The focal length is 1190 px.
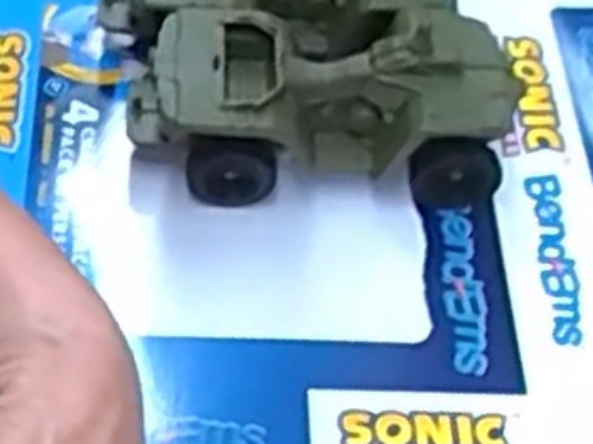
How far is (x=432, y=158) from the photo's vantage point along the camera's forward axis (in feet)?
1.954

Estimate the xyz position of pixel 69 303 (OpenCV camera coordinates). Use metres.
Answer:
(-0.054, 0.019, 0.278)

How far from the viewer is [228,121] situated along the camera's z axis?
1.834ft

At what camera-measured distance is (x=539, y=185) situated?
2.064ft

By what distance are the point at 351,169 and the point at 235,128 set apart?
0.251 feet

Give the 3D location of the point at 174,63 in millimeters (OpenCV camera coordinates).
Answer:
(-59, -77, 569)

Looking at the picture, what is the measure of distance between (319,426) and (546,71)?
25.6cm

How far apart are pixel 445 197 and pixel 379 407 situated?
0.396 feet

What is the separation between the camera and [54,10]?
0.670 metres

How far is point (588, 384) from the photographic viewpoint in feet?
1.859

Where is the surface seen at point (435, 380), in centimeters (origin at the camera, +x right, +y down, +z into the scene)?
(6.4, 7.4, 56.3)

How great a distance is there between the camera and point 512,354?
22.62 inches

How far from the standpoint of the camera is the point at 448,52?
0.586 m

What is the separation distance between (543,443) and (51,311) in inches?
12.99

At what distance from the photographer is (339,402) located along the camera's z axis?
0.549 metres

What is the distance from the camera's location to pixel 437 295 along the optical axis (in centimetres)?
59.1
